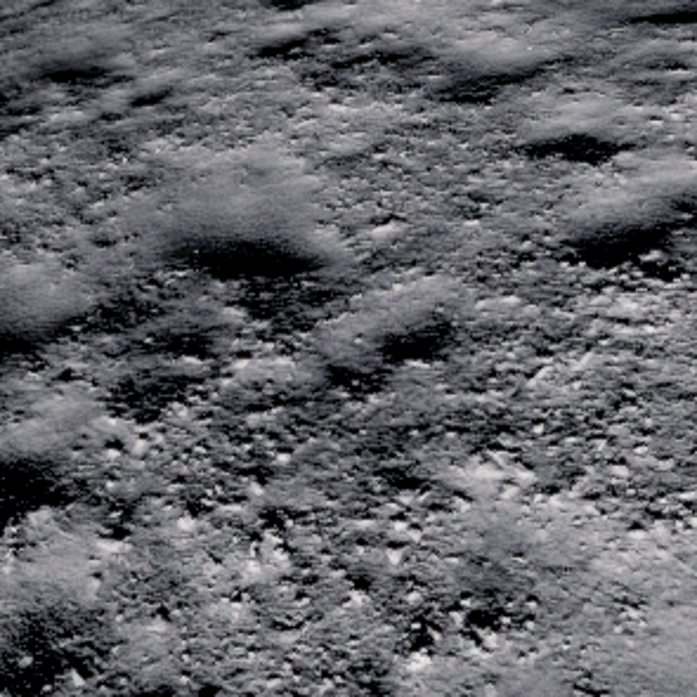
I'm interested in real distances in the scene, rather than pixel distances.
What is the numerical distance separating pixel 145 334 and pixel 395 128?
251 centimetres

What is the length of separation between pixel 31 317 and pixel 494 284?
3012mm

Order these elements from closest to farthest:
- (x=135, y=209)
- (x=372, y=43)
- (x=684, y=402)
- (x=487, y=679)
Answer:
(x=487, y=679) < (x=684, y=402) < (x=135, y=209) < (x=372, y=43)

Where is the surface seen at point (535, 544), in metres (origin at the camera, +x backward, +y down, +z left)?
(-3.43, 0.79, -0.78)

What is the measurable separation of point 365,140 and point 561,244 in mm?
1883

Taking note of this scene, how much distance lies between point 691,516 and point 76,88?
6588mm

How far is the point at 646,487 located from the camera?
351 centimetres

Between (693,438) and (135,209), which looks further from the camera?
(135,209)

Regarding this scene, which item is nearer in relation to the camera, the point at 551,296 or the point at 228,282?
the point at 551,296

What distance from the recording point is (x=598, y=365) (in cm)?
394

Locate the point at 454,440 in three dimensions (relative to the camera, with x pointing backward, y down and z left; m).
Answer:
(-3.80, 0.41, -0.50)

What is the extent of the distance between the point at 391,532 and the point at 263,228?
243 cm

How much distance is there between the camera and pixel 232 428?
4.07 meters

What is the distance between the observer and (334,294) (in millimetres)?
4606

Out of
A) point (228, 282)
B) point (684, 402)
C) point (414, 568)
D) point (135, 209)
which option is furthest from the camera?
point (135, 209)

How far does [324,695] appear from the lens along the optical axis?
10.5 ft

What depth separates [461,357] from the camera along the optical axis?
162 inches

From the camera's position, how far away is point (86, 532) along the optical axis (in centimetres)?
382

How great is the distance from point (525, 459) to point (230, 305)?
2.01 meters

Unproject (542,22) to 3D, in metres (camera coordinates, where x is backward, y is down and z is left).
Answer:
(-6.35, -2.89, -1.71)

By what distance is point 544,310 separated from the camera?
13.8 feet

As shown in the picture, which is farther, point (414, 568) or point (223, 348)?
point (223, 348)

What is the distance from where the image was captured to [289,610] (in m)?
3.42
